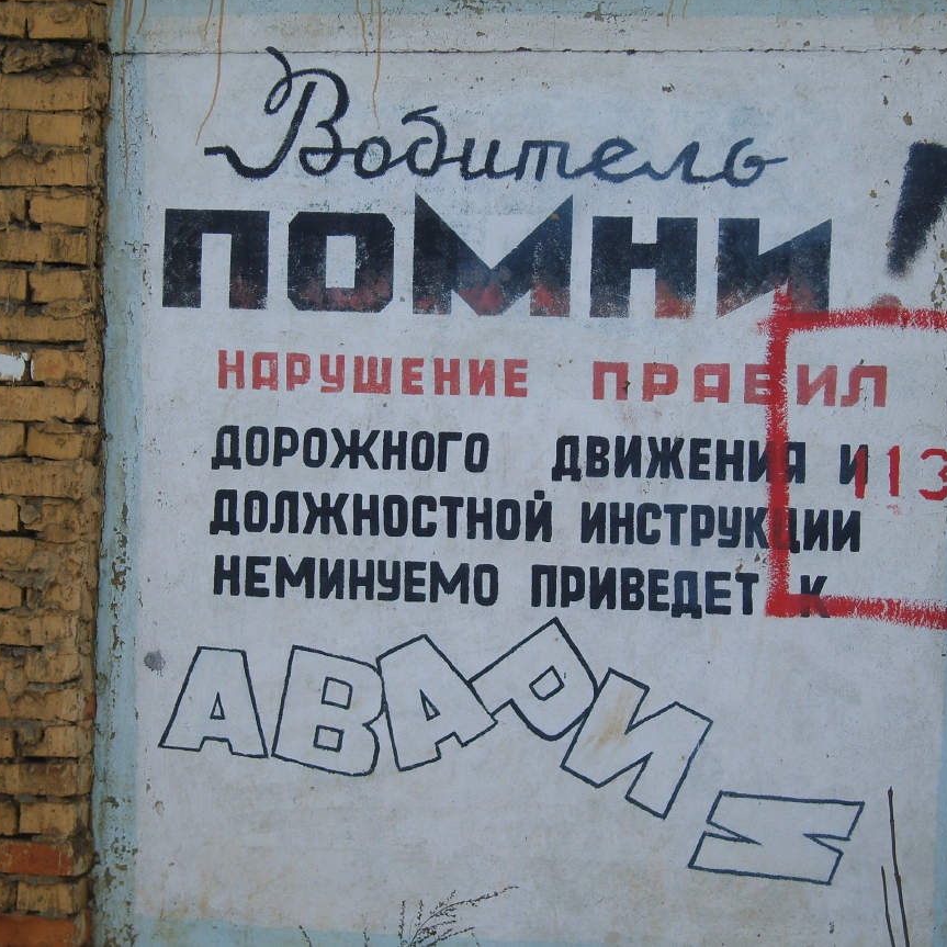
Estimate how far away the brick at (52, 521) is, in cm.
563.4
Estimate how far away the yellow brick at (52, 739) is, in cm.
564.4
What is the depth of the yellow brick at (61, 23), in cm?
557.3
